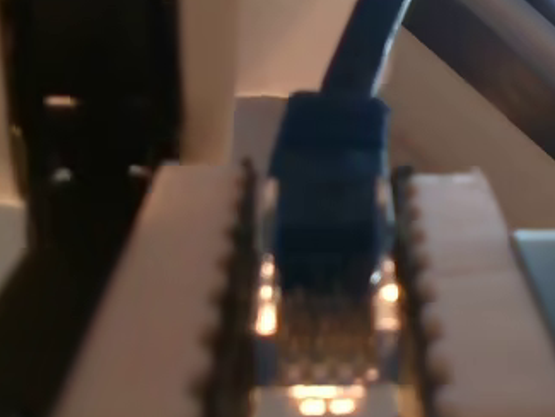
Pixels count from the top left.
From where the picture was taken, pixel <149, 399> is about 8.3 centimetres away.
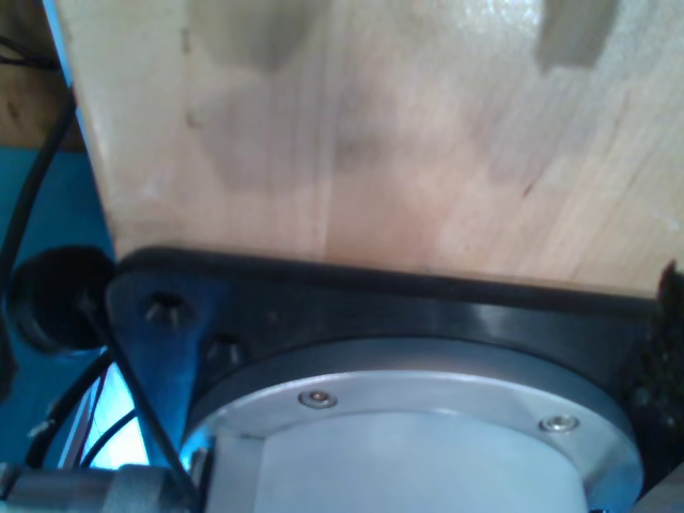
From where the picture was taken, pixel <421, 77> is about 9.8 centimetres away.
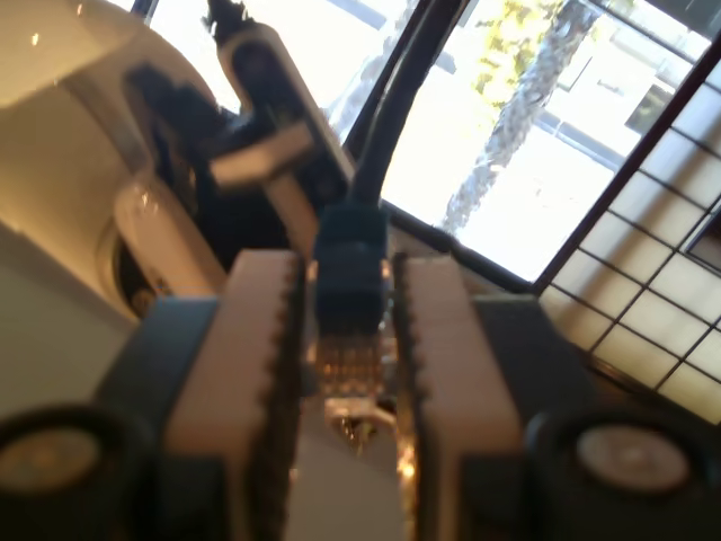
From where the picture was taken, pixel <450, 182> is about 238.1 centimetres away.
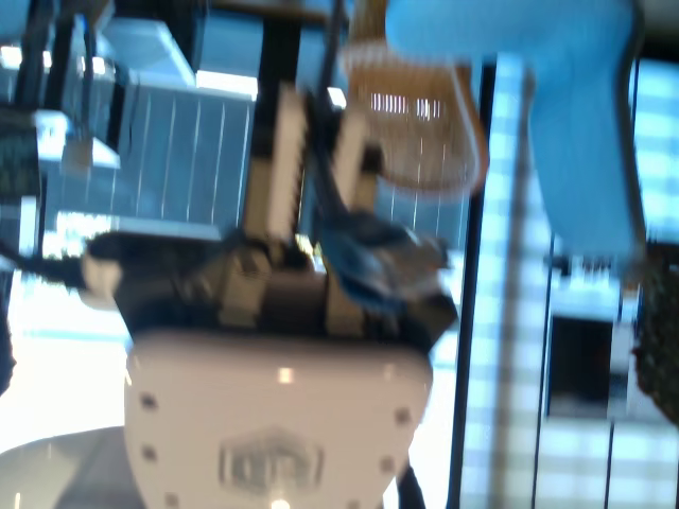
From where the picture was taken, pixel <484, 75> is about 227.9 centimetres away.
